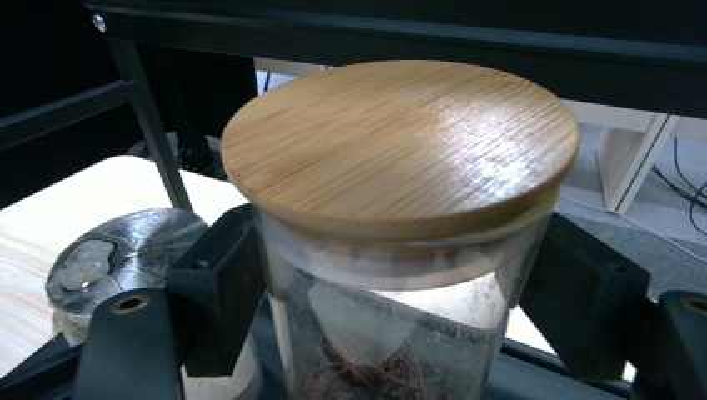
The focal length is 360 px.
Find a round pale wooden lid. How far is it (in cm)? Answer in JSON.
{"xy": [389, 150], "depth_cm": 5.3}
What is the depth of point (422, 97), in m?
0.066
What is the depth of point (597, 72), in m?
0.120
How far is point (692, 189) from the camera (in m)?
1.474
